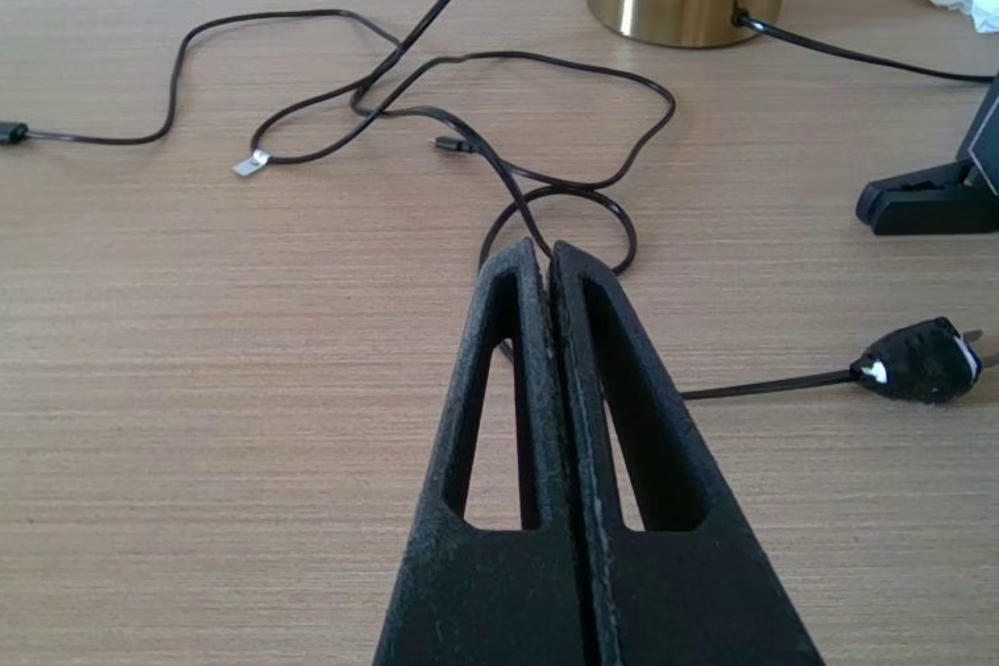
Prompt: Check whether the black plug at (917, 365) measures more than 2cm from side to side. Write 1 for yes and 0 for no.
Response: 1

